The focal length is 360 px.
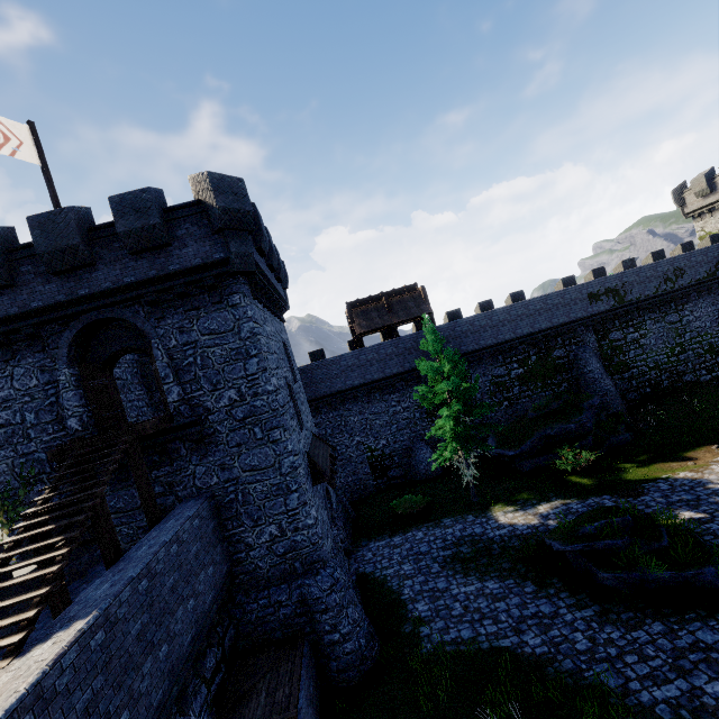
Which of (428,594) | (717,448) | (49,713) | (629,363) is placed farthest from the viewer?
(629,363)

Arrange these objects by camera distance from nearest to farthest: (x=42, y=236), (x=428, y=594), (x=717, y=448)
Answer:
1. (x=42, y=236)
2. (x=428, y=594)
3. (x=717, y=448)

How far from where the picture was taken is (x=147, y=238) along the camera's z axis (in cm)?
1158

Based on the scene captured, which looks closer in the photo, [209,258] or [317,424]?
[209,258]

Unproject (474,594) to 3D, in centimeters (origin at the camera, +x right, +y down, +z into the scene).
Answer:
(426, 872, 1331)

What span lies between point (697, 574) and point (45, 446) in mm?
20635

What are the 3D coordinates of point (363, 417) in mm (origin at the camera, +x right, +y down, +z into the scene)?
(296, 4350, 27031)

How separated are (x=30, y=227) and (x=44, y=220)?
0.45m

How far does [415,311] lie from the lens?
89.6ft

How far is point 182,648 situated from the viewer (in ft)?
27.6

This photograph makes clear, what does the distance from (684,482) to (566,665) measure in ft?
37.9

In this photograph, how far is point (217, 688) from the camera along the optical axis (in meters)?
10.2

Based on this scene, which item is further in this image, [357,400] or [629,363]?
[629,363]

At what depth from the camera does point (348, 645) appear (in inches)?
458

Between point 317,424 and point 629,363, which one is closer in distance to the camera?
point 317,424

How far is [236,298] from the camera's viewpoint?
12578 mm

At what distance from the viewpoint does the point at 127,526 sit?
12.2 m

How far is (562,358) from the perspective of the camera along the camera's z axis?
92.6 ft

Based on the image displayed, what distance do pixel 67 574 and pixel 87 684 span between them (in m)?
6.52

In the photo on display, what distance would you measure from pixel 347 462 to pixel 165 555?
18.7m

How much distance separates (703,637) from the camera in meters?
9.25

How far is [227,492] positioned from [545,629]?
11025 mm

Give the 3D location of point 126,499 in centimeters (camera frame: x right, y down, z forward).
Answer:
(-794, 476, 1224)
